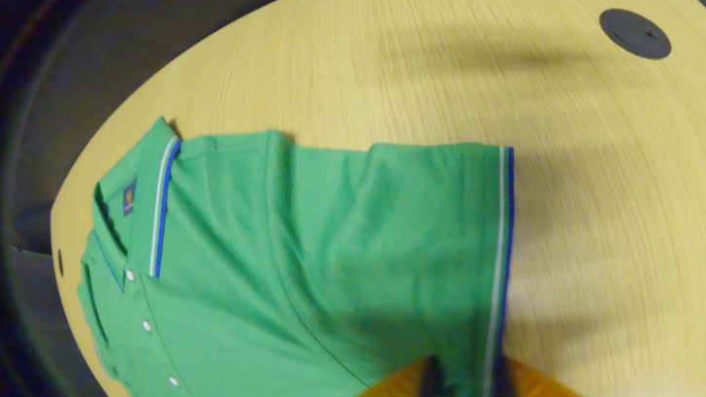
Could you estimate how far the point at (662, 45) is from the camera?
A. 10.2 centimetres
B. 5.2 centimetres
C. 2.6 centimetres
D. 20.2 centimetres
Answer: A. 10.2 centimetres
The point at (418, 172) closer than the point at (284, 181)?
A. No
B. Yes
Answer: B. Yes
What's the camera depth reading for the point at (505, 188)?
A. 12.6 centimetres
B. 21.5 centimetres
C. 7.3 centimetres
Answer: A. 12.6 centimetres
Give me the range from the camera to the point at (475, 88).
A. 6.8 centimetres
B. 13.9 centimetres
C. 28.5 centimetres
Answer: B. 13.9 centimetres
